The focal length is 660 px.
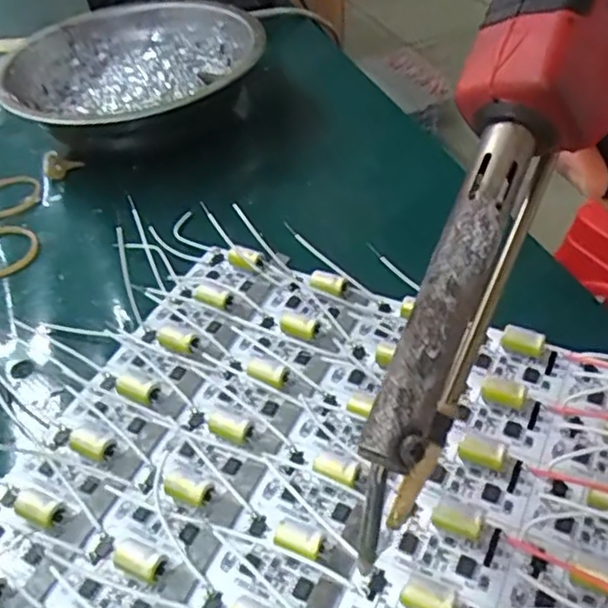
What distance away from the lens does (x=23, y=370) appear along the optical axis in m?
0.234

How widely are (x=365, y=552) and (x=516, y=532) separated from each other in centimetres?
5.0

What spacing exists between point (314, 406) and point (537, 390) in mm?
70

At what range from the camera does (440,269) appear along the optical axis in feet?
0.487

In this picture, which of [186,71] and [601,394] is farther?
[186,71]

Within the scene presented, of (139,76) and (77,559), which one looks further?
(139,76)

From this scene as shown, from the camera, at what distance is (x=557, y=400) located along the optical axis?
202 mm

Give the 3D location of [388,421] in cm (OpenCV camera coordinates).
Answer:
(1.8, 2.5, 14.0)

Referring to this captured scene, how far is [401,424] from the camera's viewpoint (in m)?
0.140

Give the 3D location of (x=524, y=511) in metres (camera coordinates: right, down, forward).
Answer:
(0.060, 0.056, 0.178)

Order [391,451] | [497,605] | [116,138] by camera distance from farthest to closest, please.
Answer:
[116,138], [497,605], [391,451]

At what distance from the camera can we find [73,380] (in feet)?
0.733

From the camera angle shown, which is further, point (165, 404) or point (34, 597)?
point (165, 404)

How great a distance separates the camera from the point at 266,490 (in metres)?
0.189

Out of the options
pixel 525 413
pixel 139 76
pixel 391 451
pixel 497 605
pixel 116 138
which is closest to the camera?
pixel 391 451

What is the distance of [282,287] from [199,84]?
148 mm

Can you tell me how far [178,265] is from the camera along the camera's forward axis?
0.881 ft

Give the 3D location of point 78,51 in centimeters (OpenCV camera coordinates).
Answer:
(-12.1, -13.6, 35.7)

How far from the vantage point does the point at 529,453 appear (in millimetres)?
191

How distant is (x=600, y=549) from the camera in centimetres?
17.0

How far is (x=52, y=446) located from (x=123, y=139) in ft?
0.476

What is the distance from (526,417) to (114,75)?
0.889 ft

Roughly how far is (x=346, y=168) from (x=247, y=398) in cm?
12.9
